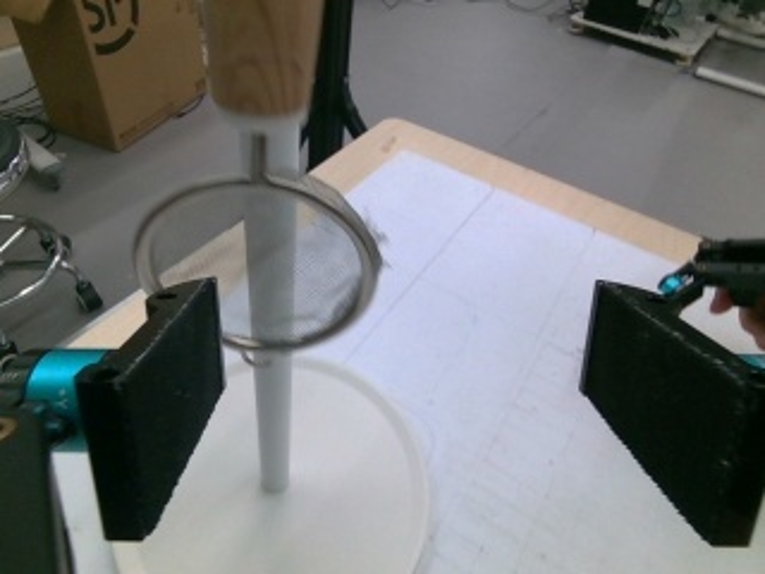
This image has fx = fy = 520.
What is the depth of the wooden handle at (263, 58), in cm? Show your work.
Physical size ≈ 2.9 cm
Edges: (209, 58), (314, 58)
Size in pixels = 314 − 209 = 105 px
Distance from the camera = focal length × physical size ÷ size in pixels = 520 × 2.9 ÷ 105 = 14.4 cm
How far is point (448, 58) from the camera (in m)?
2.494
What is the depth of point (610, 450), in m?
0.399
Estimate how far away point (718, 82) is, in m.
2.576
